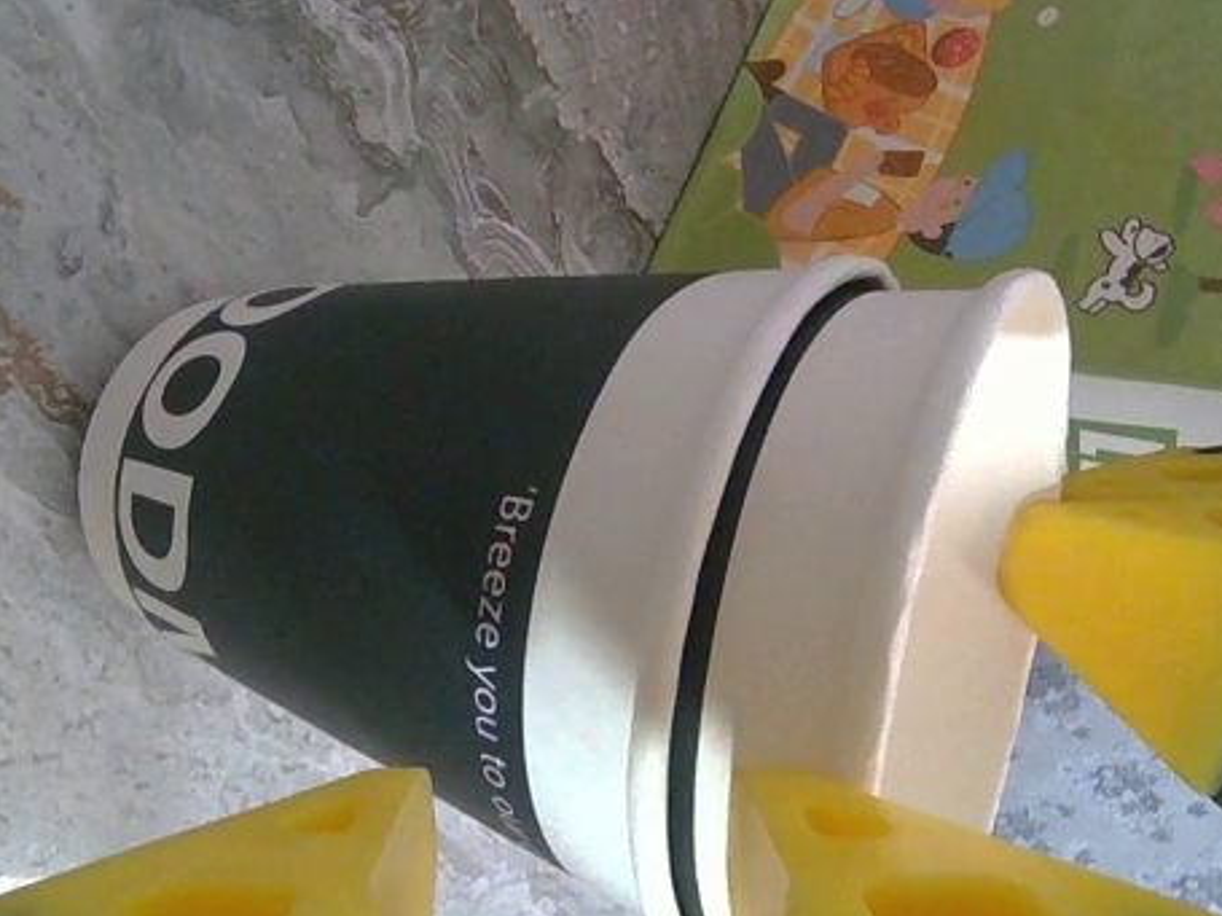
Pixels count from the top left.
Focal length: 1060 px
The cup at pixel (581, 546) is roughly 0.07 meters across.
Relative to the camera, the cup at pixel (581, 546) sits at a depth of 0.10 meters.
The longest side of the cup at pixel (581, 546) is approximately 0.12 meters.
